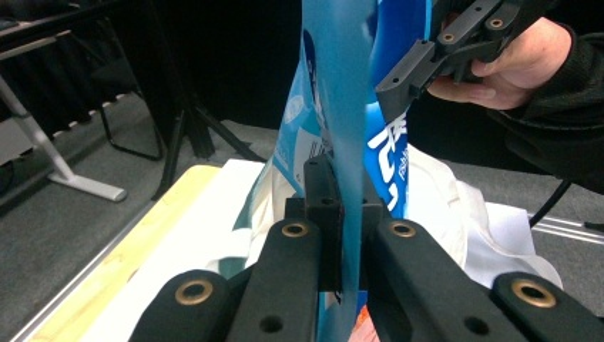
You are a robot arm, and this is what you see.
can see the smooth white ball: No
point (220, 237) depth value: 46 cm
